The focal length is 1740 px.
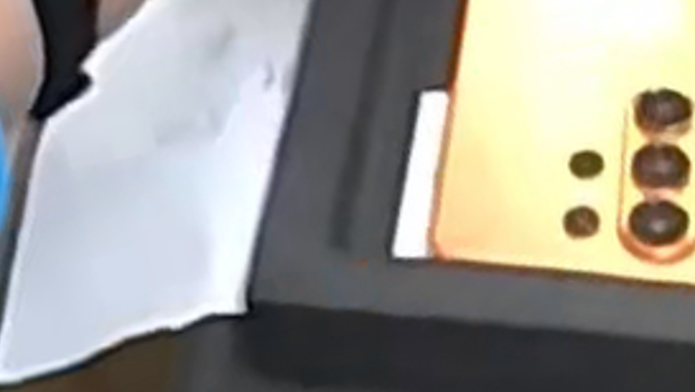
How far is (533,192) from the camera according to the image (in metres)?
0.47

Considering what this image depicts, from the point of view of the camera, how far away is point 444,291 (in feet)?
1.43

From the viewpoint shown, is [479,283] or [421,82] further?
[421,82]

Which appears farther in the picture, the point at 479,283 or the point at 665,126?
the point at 665,126

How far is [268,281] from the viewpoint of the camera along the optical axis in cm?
45.0

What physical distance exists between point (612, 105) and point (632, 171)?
2.3 cm

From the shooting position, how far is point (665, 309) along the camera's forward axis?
430mm

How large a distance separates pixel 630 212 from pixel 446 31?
0.09 metres

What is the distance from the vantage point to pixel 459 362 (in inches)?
17.18

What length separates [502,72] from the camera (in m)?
0.50

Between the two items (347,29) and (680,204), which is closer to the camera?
(680,204)

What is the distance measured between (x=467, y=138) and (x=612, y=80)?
44 millimetres

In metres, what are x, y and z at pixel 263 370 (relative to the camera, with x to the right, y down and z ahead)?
(-0.022, 0.045, 0.450)

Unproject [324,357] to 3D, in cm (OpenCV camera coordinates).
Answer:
(-0.6, 4.1, 44.3)

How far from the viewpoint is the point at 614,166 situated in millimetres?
474

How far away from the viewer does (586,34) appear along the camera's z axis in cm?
50.6

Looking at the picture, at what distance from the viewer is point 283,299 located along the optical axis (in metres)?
0.44

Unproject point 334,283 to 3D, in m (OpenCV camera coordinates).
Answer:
(-0.003, 0.022, 0.439)

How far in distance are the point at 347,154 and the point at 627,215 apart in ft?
0.26

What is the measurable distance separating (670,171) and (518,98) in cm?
4.9

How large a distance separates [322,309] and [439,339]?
0.03 m
